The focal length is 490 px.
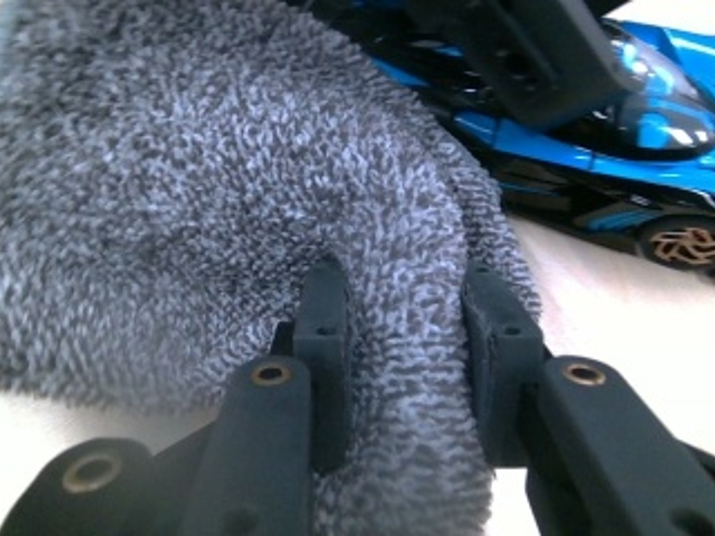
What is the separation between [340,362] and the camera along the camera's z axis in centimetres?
6.9

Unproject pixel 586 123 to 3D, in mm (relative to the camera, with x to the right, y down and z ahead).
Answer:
(57, -36, 121)

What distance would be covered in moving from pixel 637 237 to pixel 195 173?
0.113m

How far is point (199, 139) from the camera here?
0.087 meters

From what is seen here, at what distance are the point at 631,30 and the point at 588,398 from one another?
123 millimetres

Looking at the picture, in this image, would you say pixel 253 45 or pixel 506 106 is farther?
pixel 506 106

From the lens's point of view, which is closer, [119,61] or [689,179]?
[119,61]

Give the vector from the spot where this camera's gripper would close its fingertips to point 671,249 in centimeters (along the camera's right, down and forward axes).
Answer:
(7.5, -1.1, 1.6)

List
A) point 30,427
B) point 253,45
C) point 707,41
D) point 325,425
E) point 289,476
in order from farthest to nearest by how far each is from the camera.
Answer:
point 707,41, point 30,427, point 253,45, point 325,425, point 289,476

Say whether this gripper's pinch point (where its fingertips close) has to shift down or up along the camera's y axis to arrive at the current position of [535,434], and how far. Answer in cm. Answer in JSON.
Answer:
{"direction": "down", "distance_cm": 1.7}

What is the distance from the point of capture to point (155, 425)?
9.3 cm

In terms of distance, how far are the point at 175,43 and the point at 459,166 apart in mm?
63

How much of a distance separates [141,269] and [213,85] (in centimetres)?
3.6

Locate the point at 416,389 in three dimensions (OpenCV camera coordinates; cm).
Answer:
(0.9, 1.9, 7.6)

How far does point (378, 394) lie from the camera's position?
7.6cm

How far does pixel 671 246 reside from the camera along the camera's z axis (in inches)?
5.04

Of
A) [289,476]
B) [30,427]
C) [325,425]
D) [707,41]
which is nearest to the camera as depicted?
[289,476]

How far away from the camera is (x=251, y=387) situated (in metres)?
0.064

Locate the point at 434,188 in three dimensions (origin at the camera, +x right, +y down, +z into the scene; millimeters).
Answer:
(14, -14, 88)

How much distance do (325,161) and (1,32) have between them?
2.22 inches

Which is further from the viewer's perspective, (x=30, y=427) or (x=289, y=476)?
(x=30, y=427)

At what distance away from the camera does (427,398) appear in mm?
75

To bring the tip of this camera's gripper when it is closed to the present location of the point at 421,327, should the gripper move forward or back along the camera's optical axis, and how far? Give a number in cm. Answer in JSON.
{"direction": "back", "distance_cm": 3.4}

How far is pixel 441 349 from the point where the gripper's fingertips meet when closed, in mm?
36

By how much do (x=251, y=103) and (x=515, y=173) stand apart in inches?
2.83

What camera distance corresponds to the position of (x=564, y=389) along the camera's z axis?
6.4cm

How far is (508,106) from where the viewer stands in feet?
0.378
